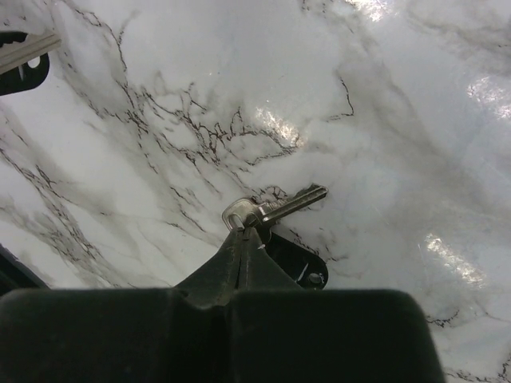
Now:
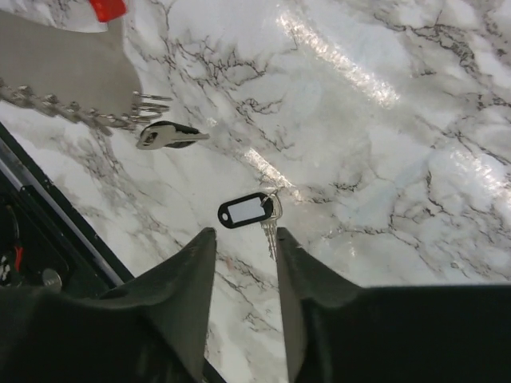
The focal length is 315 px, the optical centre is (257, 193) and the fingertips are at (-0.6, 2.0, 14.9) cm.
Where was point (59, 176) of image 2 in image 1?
[23, 253]
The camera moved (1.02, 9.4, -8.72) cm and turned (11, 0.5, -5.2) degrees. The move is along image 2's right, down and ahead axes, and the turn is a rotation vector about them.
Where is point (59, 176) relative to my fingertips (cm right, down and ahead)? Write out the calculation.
In image 1: (23, 253)
Lens distortion: small
With the camera's turn undone = (23, 253) rotated by (-11, -0.5, 5.2) degrees = (-1, 296)
Shift in y = 296 - 176 = 120 px
Pixels from centre = 296 - 193 = 103 px
Depth = (focal length * move down - pixels from centre * move ahead) / shift = (315 * 9.4 - 103 * (-8.72)) / 120 = (2961 - (-898.16)) / 120 = 3859.16 / 120 = 32.2 cm
Right of the camera ~ -20.5 cm
Down from the camera ~ -1.7 cm
From the fingertips = (right, down, depth) - fingertips = (-20.5, -1.7, 32.2) - (-0.6, 2.0, 14.9) = (-19.9, -3.7, 17.3) cm
Between the fingers? no
